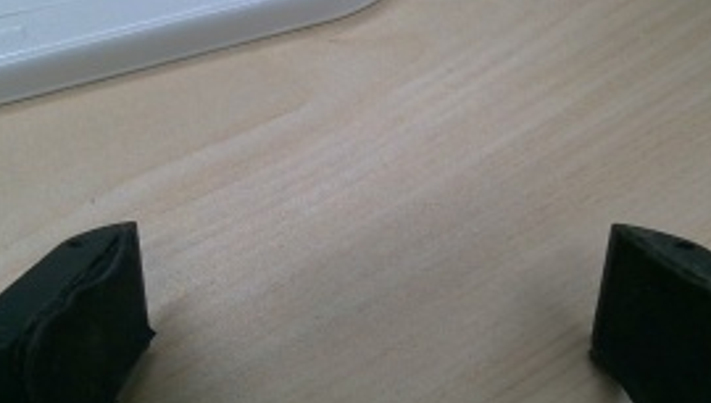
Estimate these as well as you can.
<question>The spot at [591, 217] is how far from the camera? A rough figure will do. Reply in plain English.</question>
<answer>Measured from the camera, the spot at [591, 217] is 12 cm away.</answer>
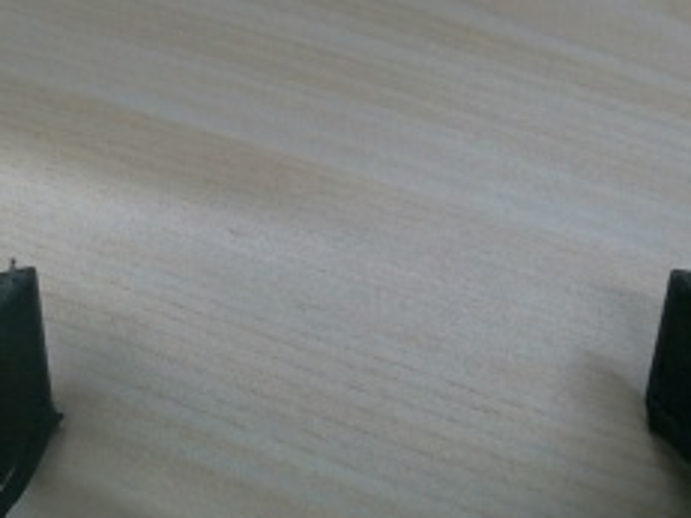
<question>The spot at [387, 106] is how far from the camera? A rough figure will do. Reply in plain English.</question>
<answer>Measured from the camera, the spot at [387, 106] is 13 cm away.</answer>
